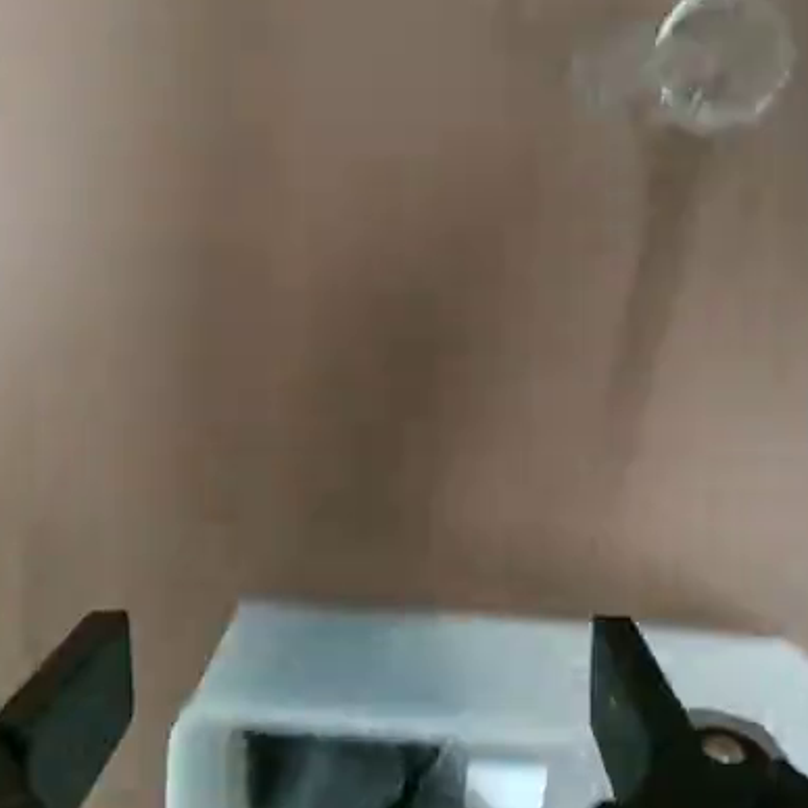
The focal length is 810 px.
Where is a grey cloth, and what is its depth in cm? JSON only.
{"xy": [328, 794], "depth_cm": 39.7}
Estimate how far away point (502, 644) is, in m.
0.409
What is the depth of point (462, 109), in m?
0.342
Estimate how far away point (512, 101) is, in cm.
34.1
